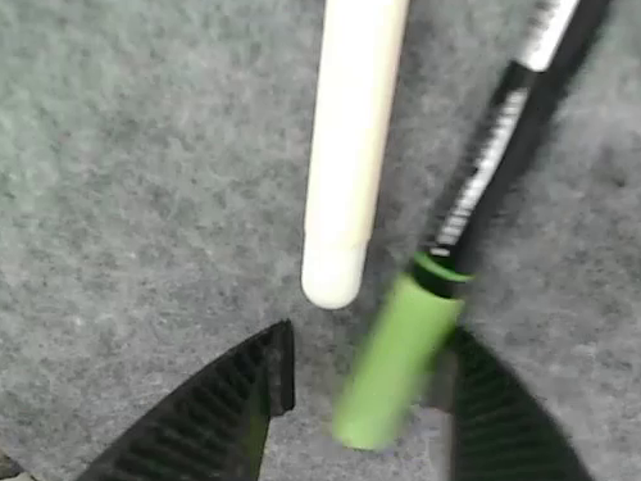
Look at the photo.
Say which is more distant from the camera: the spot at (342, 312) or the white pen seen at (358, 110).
the spot at (342, 312)
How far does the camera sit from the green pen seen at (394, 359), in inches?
about 4.5 in
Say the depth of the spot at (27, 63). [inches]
about 4.2 in
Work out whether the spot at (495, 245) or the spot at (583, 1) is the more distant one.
the spot at (495, 245)
